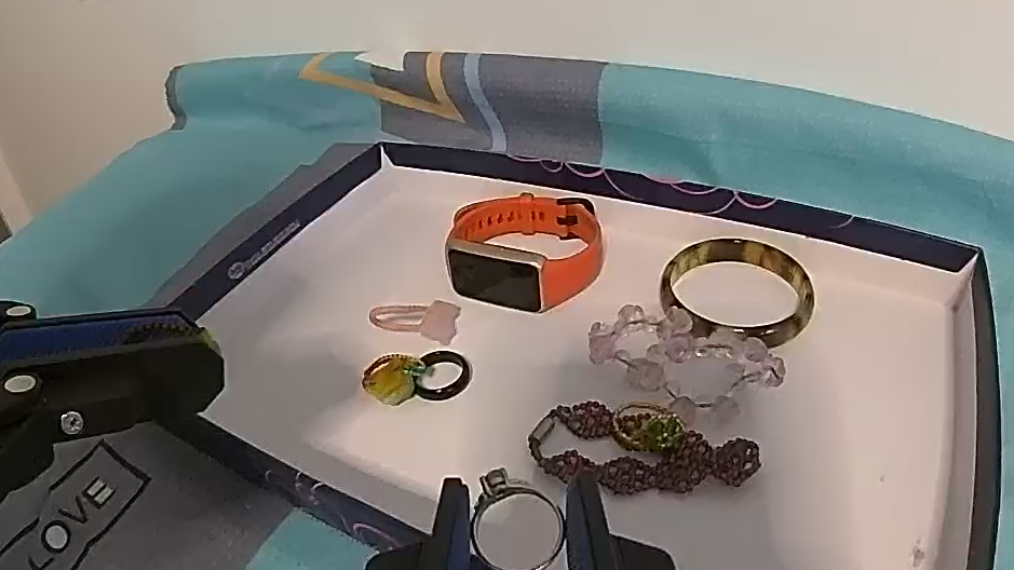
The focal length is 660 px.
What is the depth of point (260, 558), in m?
0.193
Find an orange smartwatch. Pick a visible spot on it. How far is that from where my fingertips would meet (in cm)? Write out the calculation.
Where the fingertips would meet: pixel (518, 516), depth ≈ 12.9 cm
Orange smartwatch: pixel (488, 272), depth ≈ 26.0 cm
Ahead = object depth - fingertip depth = 26.0 - 12.9 = 13.1 cm
Right of the fingertips ≈ -1.1 cm
Down from the fingertips ≈ -6.1 cm
Total distance = √(ahead² + right² + down²) = √(13.1² + (-1.1)² + (-6.1)²) = 14.5 cm
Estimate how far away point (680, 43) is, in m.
0.328
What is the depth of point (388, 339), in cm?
26.0
